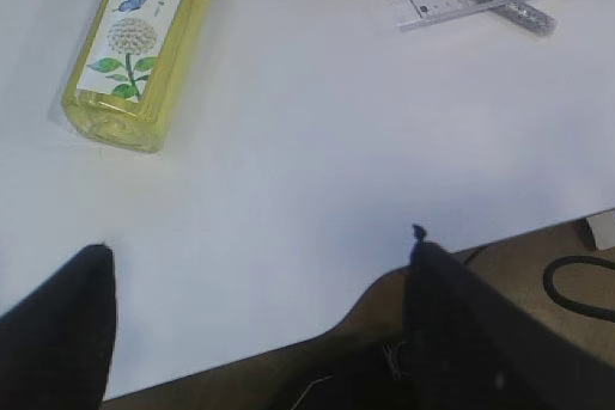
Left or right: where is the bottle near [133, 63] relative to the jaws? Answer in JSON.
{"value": "left"}
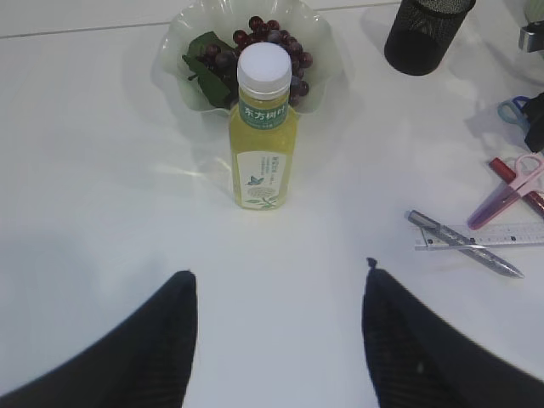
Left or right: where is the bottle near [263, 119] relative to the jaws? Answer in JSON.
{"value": "left"}
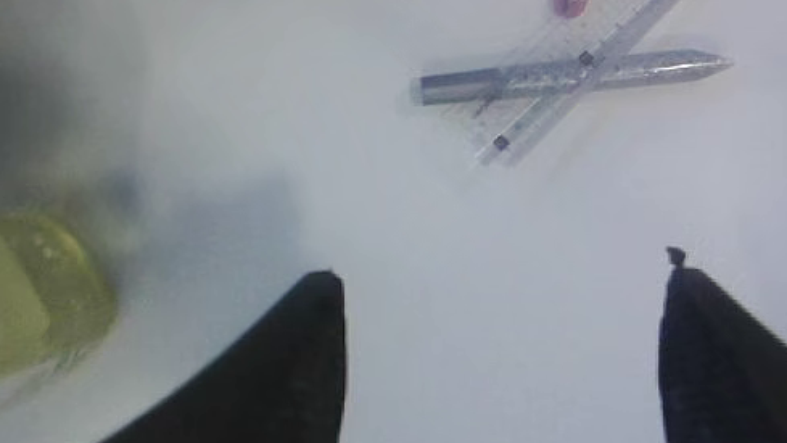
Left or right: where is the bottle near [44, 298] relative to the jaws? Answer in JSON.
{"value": "left"}
